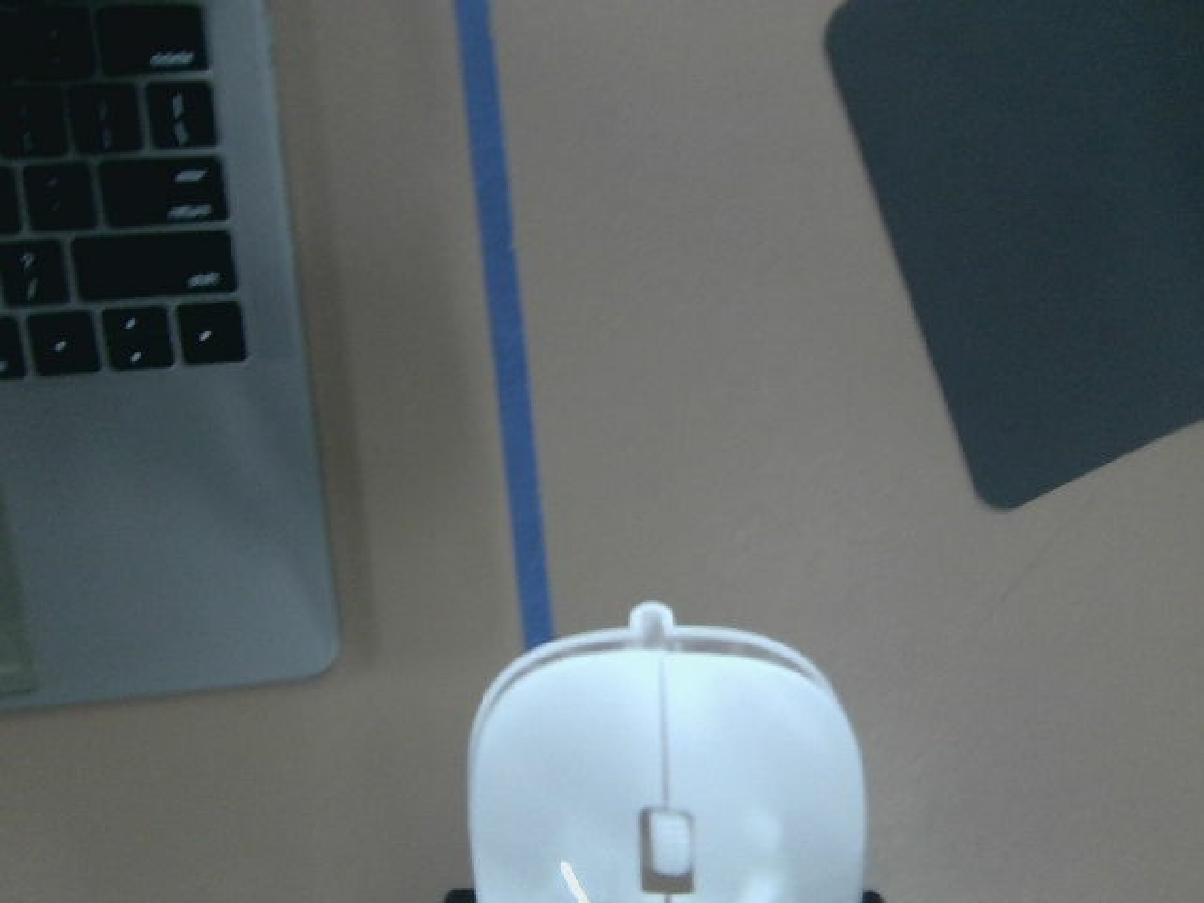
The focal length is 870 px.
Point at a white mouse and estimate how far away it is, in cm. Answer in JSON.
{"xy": [659, 760], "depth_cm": 14.1}
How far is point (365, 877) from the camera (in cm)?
28.6
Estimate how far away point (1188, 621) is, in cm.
30.1
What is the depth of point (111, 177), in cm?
23.3
